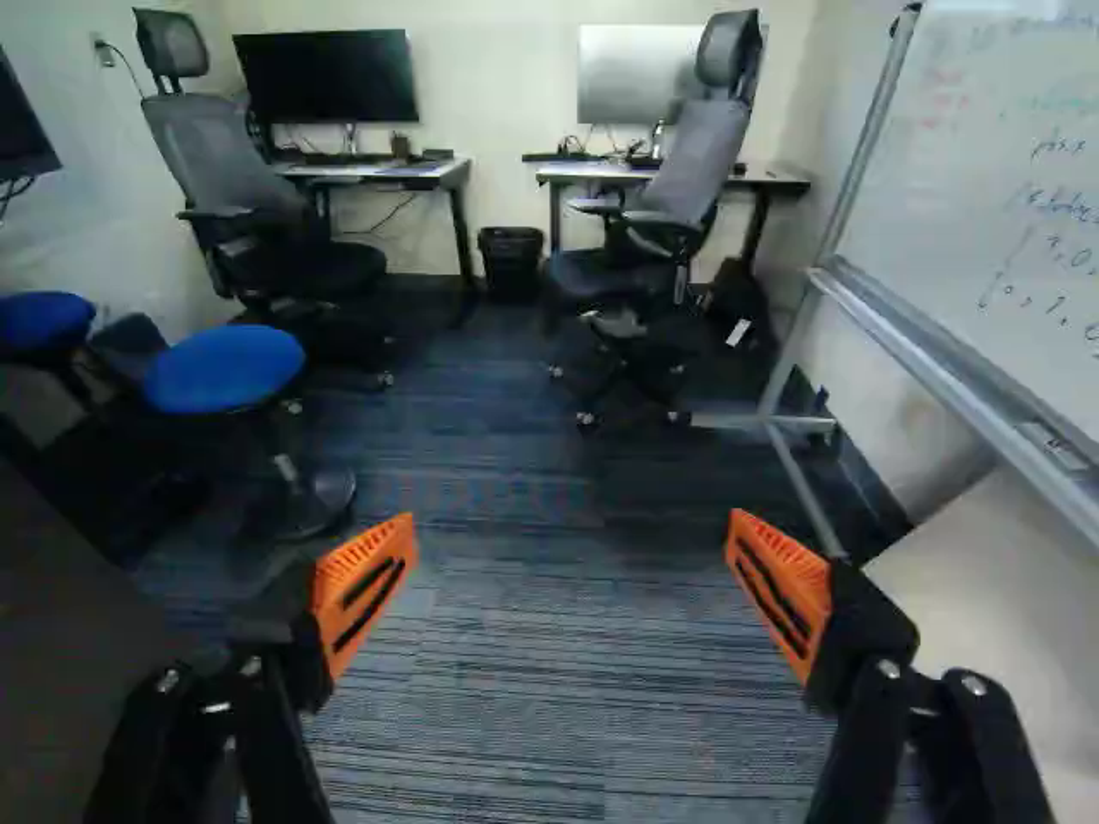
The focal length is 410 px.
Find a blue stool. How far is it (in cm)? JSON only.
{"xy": [230, 369], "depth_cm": 92.4}
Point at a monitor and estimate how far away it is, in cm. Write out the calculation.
Pixel: (306, 76)
Opposite edges: (247, 77), (411, 75)
Apparent span = √((411 − 247)² + (77 − 75)²) = 164 px
Actual span ≈ 78.5 cm
Distance = focal length × actual span / apparent span = 410 × 78.5 / 164 = 196.2 cm
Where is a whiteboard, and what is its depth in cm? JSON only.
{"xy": [974, 215], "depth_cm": 71.6}
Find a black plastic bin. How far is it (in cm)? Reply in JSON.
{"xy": [509, 249], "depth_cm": 233.6}
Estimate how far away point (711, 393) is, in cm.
184.7
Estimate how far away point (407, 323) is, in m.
2.33
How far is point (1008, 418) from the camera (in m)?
0.64
